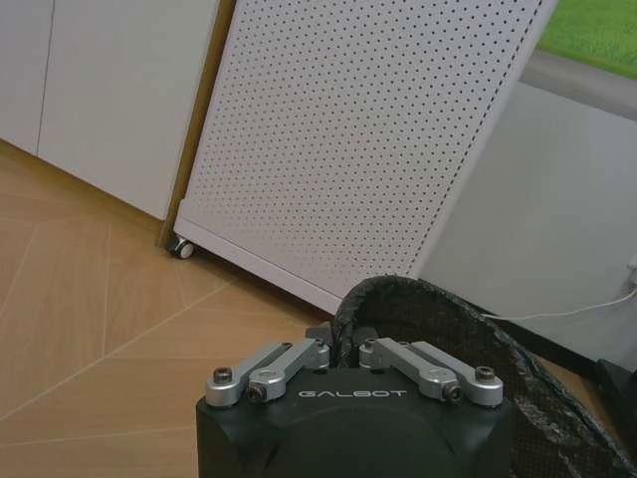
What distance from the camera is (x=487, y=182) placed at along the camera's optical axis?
1.139m

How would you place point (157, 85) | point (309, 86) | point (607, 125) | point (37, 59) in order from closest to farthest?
point (309, 86) → point (157, 85) → point (37, 59) → point (607, 125)

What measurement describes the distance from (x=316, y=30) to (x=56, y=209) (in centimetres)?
73.4

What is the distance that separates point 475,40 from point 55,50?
912 mm

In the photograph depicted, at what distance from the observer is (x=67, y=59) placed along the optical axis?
896 millimetres

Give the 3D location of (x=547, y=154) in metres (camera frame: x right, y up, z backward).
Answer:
(0.629, 0.253, -1.073)

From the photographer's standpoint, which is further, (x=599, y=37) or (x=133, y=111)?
(x=599, y=37)

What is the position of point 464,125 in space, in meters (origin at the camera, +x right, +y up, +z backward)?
(0.254, 0.211, -0.685)

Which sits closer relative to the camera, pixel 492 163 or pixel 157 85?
pixel 157 85

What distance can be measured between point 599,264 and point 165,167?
1.175 metres

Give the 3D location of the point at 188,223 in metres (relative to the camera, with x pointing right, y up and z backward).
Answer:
(-0.304, 0.054, -0.914)

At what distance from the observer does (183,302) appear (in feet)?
2.603

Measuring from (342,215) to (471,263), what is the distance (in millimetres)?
601

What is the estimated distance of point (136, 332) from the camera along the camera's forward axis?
26.25 inches

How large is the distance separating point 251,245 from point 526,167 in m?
0.796

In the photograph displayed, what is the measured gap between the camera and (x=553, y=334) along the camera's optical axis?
1176mm

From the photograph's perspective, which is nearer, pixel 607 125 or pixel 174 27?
pixel 174 27

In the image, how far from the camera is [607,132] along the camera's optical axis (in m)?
1.018

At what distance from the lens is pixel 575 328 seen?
1.152 meters

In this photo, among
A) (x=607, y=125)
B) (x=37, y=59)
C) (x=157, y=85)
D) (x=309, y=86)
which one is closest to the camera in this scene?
(x=309, y=86)

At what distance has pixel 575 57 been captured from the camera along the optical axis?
1.002 metres

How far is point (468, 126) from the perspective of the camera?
68.4 cm

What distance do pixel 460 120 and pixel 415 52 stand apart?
0.143 meters
